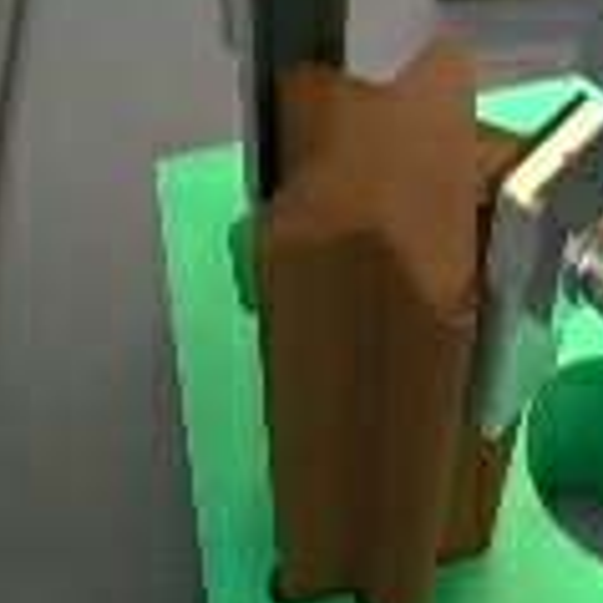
<question>Camera distance of the surface at x=179, y=83 in cm?</question>
<answer>37.7cm</answer>
<question>Is the surface at x=63, y=590 or is the surface at x=519, y=306 the farther one from the camera?</question>
<answer>The surface at x=63, y=590</answer>
<question>Distance of the surface at x=190, y=529 from the lens in cm?</question>
<answer>25.3cm</answer>
<question>From where the camera is, is the surface at x=585, y=458 the more distant one compared to the surface at x=519, y=17?</question>
<answer>No</answer>
<question>For this image, determine the depth of the surface at x=600, y=240. (Unit: cm)</question>
<answer>10.5cm</answer>
